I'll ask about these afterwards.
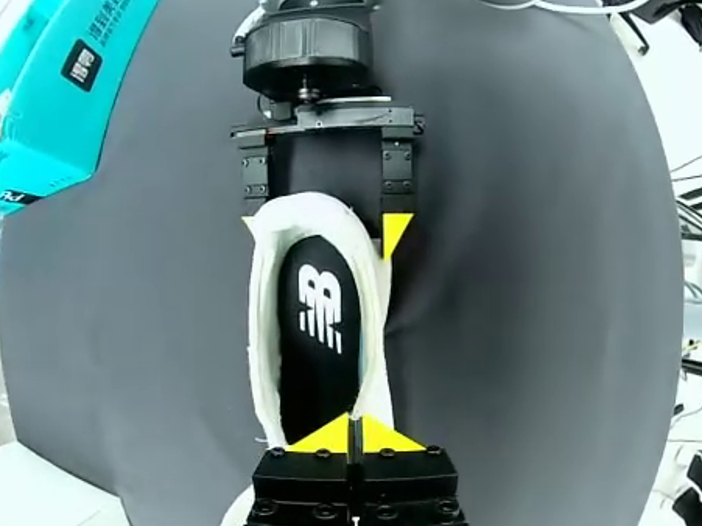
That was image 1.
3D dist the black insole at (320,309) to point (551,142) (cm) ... 26.0
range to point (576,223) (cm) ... 24.6
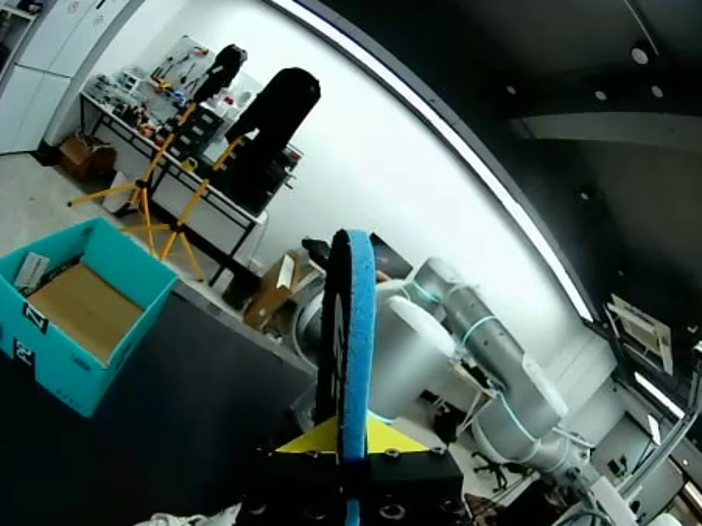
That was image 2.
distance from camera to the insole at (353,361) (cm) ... 8.9
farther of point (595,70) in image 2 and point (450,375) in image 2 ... point (450,375) in image 2
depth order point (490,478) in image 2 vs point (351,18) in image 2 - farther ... point (490,478) in image 2
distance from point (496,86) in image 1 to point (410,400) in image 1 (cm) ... 30.2
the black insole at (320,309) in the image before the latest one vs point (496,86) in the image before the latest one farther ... point (496,86) in the image before the latest one
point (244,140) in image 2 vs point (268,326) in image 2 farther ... point (268,326) in image 2
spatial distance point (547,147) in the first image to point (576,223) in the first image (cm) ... 7.6
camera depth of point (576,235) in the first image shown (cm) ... 24.5
